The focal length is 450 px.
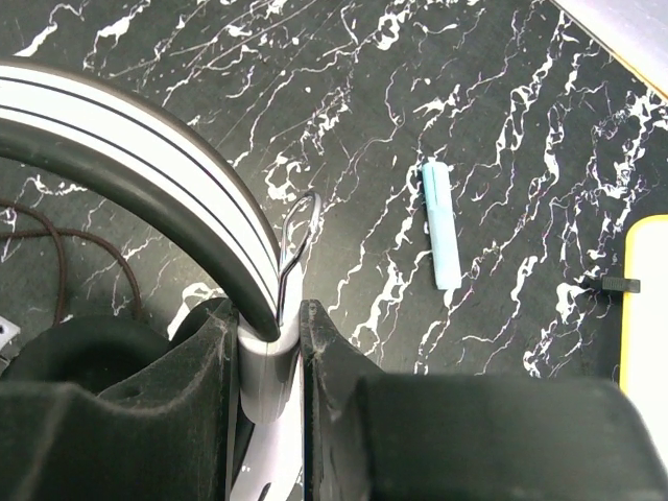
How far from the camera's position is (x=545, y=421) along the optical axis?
3.3 cm

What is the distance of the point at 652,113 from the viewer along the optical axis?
555 mm

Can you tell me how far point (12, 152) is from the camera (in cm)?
8.5

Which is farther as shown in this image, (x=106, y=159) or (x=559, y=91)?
(x=559, y=91)

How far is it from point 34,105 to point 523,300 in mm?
442

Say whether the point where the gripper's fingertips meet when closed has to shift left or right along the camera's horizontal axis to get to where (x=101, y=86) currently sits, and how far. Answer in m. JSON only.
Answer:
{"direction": "left", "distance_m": 0.034}

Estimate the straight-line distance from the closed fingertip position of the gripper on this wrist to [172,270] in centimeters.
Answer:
22.5

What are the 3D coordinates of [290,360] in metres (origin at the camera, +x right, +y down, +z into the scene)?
(-0.012, 0.031, 0.125)

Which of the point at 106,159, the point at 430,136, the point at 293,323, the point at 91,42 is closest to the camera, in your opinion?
the point at 106,159

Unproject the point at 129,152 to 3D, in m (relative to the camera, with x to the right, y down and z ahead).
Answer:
(-0.044, -0.021, 0.094)

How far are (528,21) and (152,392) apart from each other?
1.898ft

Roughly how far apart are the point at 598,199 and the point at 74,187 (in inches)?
20.06

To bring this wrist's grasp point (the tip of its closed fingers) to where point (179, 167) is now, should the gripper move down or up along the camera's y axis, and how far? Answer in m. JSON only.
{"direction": "up", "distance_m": 0.039}

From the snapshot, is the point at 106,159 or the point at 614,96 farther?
the point at 614,96

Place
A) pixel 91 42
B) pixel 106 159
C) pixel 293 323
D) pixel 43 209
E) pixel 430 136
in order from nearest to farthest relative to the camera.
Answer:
1. pixel 106 159
2. pixel 293 323
3. pixel 43 209
4. pixel 91 42
5. pixel 430 136

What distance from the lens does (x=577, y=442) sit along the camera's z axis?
3.2cm

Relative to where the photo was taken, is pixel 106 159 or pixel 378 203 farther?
pixel 378 203

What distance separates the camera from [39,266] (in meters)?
0.314

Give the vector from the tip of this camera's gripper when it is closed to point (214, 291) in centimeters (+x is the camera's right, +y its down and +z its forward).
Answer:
(-7.5, 1.4, 20.6)

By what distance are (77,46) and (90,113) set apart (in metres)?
0.328

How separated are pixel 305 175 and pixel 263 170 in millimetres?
37

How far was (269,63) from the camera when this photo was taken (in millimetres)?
405

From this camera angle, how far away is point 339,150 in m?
0.413

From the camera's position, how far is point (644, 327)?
445mm

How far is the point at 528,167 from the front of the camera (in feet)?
1.577

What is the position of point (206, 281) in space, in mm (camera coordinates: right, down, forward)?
(-102, 25, 353)

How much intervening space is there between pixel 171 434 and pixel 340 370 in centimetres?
3.5
